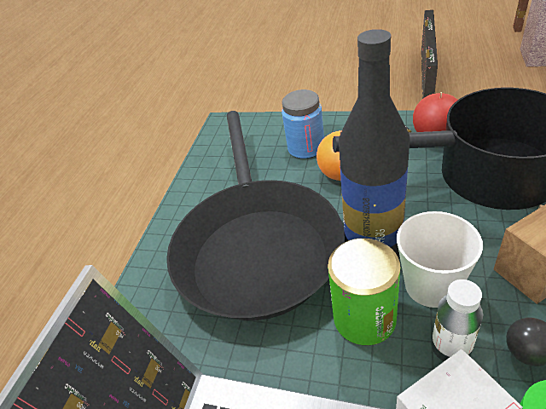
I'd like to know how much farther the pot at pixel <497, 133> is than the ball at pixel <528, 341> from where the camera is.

28.0 centimetres behind.

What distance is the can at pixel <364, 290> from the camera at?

Somewhere near 44.2 centimetres.

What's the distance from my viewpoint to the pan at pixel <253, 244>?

About 64.8 centimetres from the camera.

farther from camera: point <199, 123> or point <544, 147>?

point <199, 123>

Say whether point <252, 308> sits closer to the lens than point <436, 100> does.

Yes.

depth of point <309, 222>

It's 66.1 centimetres away.

